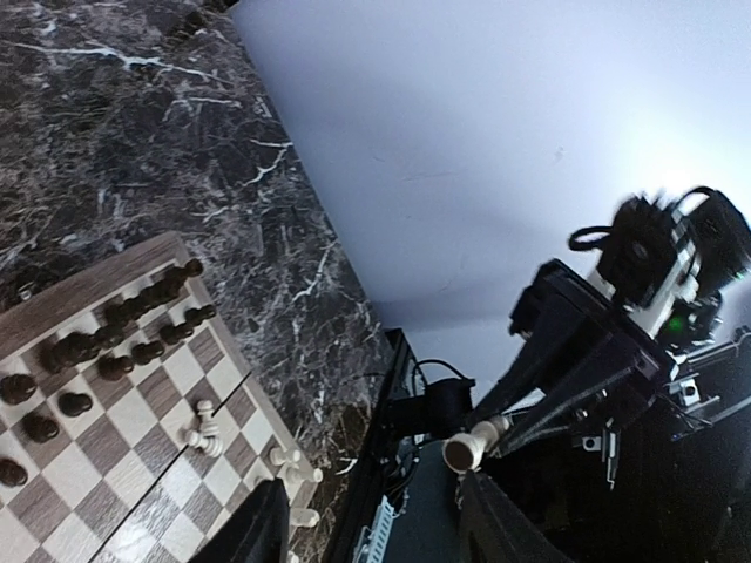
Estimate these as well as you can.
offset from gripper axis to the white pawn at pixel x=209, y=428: 117 millimetres left and 118 millimetres down
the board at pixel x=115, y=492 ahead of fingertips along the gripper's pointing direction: 61 millimetres
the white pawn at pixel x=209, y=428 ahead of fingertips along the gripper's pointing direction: 137 millimetres
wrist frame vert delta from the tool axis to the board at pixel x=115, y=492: 110 millimetres down
